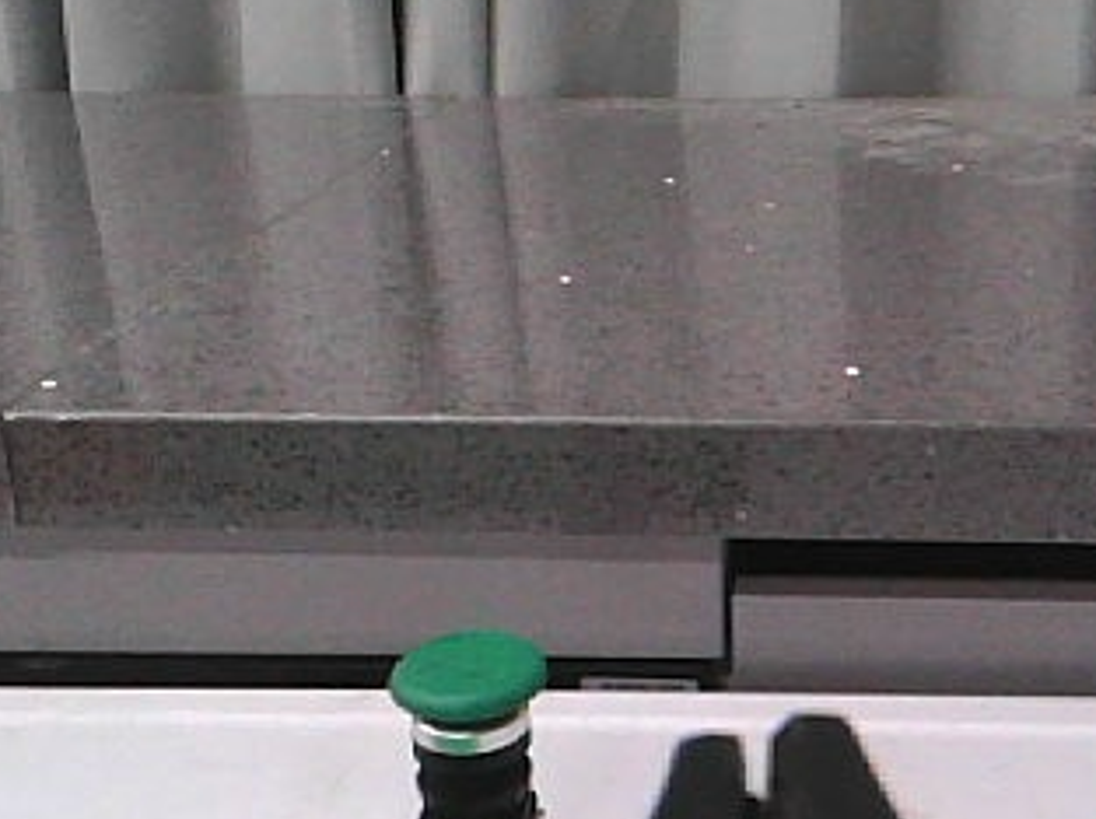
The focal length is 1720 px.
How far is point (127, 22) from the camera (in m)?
1.14
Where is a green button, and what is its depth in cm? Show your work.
Pixel: (470, 673)
Edge pixels: (390, 679), (544, 679)
Span in the image = 544 - 390 = 154 px
Real span: about 3.8 cm
Distance = focal length * real span / span in the image = 1720 * 3.8 / 154 = 42.4 cm
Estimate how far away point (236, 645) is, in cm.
58.5
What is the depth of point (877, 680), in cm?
57.8
